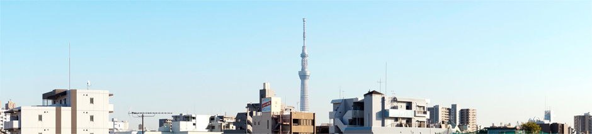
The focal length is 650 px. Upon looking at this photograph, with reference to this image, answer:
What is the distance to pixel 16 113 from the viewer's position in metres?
79.9

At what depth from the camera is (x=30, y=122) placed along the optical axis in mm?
77500

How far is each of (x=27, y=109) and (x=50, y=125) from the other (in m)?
3.21

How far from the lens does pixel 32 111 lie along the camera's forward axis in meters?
77.7

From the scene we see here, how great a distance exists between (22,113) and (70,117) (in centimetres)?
548

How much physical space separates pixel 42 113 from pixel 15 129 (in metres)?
4.36

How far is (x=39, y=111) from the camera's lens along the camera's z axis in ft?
255

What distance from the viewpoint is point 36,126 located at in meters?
77.5

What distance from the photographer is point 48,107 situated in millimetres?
78125

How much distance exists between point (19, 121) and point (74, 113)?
21.0 ft

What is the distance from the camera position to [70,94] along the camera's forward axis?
79.8 meters

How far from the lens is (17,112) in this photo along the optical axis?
260ft

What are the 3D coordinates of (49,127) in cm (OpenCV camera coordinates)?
(-2977, 730, 7806)

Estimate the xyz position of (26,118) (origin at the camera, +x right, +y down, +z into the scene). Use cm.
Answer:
(-3217, 617, 7725)

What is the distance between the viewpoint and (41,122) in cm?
7781

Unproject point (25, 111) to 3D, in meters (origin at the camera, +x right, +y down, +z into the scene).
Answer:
(-32.29, 5.26, 77.19)
